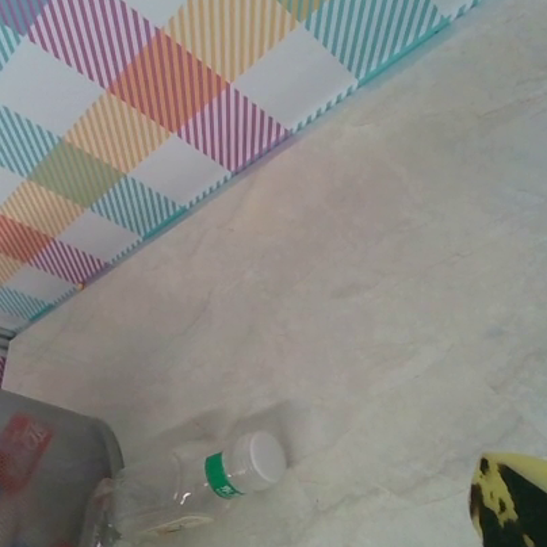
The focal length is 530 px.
Prompt: Measure the width of the white-capped bottle near (178,490) from the image. [meters]
Response: 0.061m

Prompt: Tell me the distance from the camera to the white-capped bottle near (178,490). [meters]
Response: 0.458m

Prompt: Camera distance of the red label near (23,439)? [meters]
Response: 0.510m

